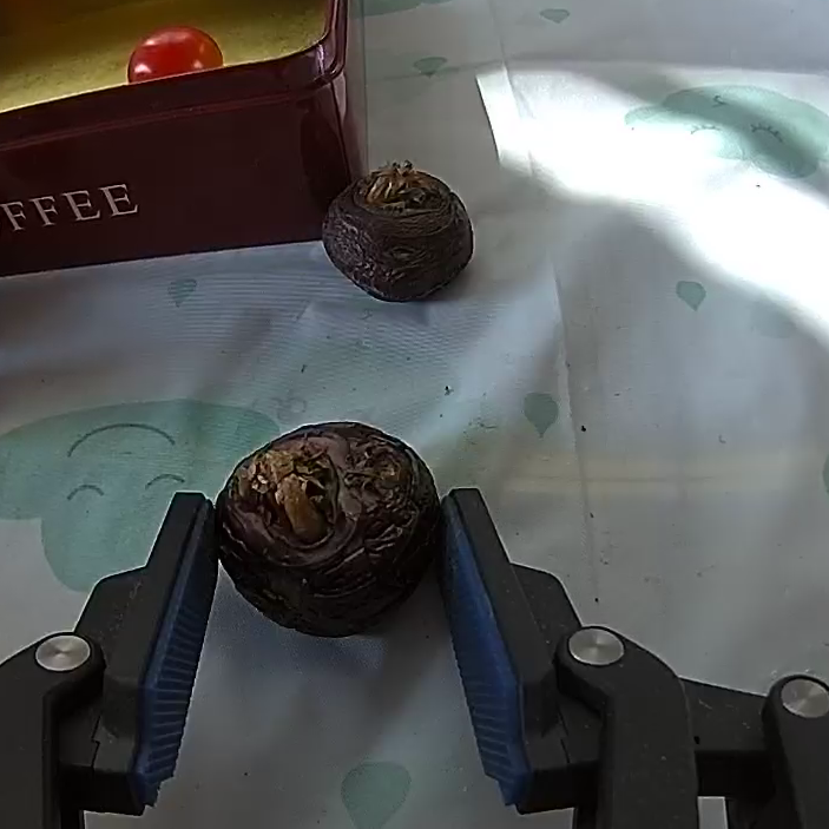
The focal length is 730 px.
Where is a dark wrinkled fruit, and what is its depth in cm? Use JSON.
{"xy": [329, 514], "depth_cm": 10.7}
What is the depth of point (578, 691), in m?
0.071
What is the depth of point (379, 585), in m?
0.107
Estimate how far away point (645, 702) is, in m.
0.065
